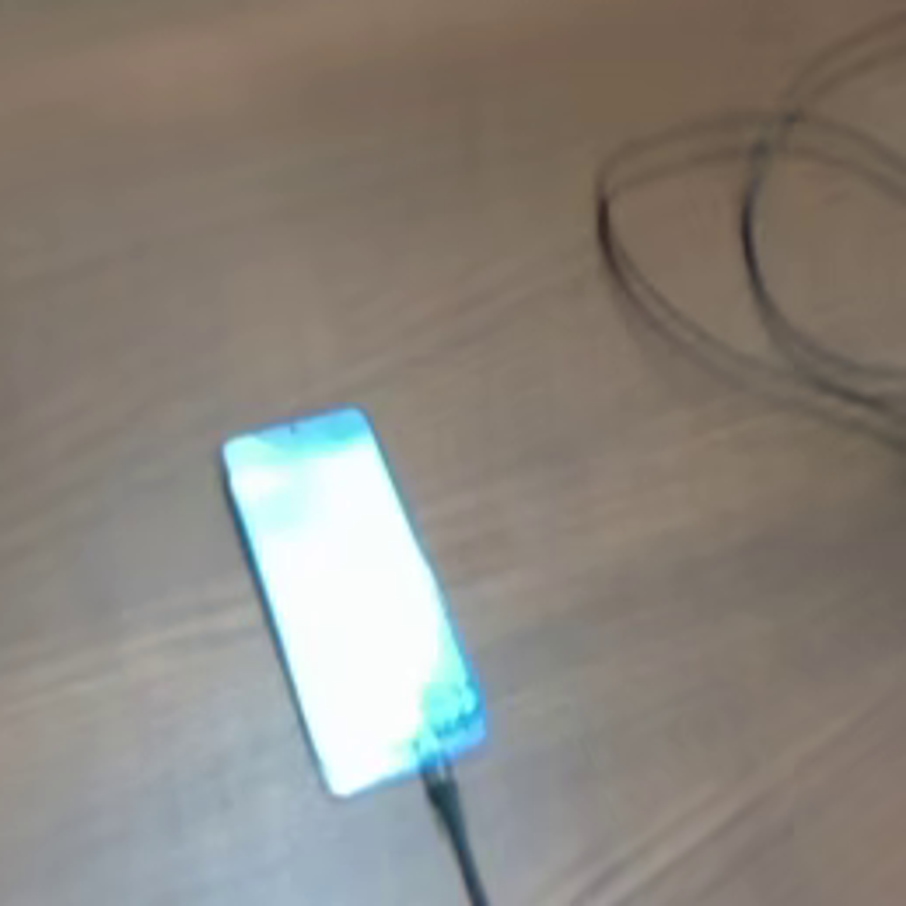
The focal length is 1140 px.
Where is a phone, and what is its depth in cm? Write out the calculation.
Location: (348, 599)
Opposite edges: (295, 420), (413, 772)
Size in the image = √((413 - 295)² + (772 - 420)²) = 371 px
Real size ≈ 17.0 cm
Depth = focal length × real size / size in the image = 1140 × 17.0 / 371 = 52.2 cm
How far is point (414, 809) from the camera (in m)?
0.47
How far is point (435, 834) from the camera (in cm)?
46.9
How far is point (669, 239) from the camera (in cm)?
64.6
